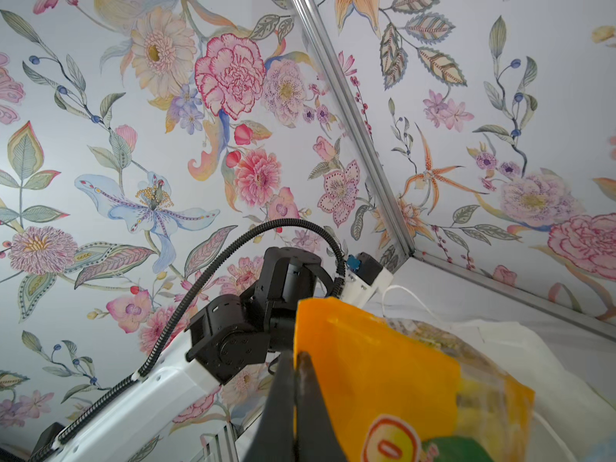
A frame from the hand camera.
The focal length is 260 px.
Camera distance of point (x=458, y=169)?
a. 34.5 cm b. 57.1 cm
b.

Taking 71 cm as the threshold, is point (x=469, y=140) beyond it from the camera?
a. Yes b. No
b.

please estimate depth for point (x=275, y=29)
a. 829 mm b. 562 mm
b.

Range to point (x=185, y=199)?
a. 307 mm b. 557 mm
b.

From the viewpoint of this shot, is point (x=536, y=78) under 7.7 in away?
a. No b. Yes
a.

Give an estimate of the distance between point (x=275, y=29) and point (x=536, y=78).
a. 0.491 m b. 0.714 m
a.

